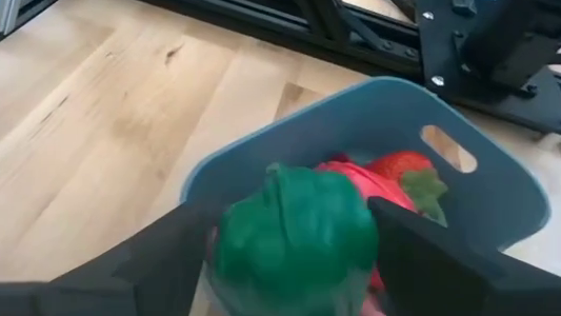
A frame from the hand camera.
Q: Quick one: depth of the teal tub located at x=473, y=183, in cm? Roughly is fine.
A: 19 centimeters.
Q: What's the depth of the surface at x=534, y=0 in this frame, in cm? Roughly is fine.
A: 24 centimeters.
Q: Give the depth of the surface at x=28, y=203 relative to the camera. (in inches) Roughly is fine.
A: 6 inches.
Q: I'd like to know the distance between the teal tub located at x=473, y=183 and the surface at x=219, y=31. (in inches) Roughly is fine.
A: 9 inches.
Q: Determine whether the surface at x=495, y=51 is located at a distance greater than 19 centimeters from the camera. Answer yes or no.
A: Yes.
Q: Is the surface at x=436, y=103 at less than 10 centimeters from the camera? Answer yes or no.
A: No.
